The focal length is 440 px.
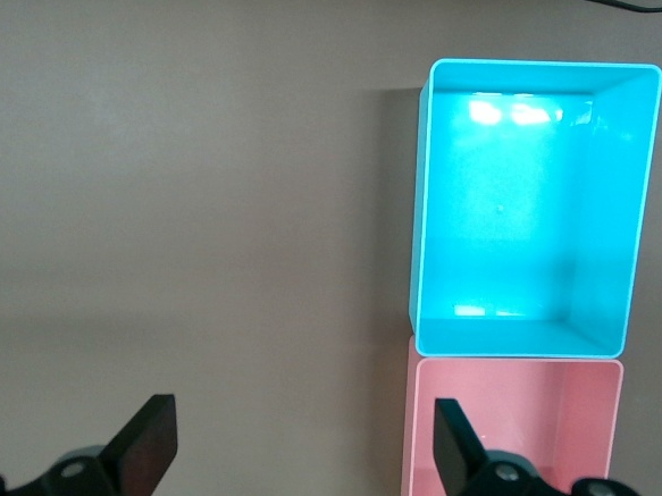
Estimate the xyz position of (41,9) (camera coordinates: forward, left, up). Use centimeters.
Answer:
(52.7, 34.7, 28.6)

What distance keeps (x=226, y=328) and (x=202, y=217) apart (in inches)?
6.01

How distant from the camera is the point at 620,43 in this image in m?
0.527

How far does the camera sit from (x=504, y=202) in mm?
565

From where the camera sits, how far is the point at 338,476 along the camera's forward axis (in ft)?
2.081

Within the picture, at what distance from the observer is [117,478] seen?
0.372ft

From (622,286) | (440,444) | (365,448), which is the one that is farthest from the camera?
(365,448)

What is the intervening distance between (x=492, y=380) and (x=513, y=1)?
488 millimetres

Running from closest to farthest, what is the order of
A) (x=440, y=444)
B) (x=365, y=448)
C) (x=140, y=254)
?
(x=440, y=444) < (x=140, y=254) < (x=365, y=448)

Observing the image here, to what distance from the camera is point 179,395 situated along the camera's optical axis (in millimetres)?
613

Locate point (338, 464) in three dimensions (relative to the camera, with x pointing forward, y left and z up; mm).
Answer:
(631, -11, -313)

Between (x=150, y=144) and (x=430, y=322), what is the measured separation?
428mm

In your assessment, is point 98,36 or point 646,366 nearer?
point 98,36

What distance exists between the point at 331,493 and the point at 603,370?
40.9 cm

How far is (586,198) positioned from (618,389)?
0.237 meters

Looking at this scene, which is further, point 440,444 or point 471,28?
point 471,28

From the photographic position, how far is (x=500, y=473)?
0.102 metres

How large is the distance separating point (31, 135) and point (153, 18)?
21.3cm

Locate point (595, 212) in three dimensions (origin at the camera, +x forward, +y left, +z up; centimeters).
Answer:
(53.9, -33.0, 4.4)

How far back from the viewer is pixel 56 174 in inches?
22.07

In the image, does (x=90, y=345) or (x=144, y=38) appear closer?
(x=144, y=38)

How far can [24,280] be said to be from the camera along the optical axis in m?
0.585

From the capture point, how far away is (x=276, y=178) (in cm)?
56.0
